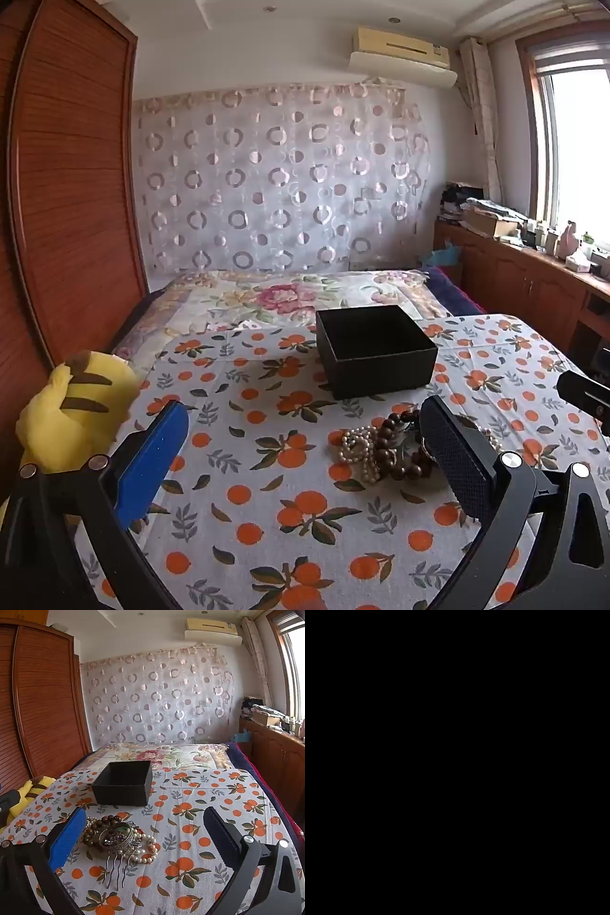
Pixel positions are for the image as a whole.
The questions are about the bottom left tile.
Tell me the distance between the silver hair comb at pixel (117, 866) and the orange-print cloth at pixel (192, 821).
6.3 in
Tell me the distance between the flowered bed at pixel (157, 753) and the surface at (70, 810).
42.3 in
Tell me the distance between the surface at (125, 734) and the surface at (86, 787).
77.5 in
Tell me the distance between the surface at (148, 691) and the surface at (134, 712).
15.1 in
Tell me the distance between the surface at (178, 748) and the surface at (32, 776).
50.4 in
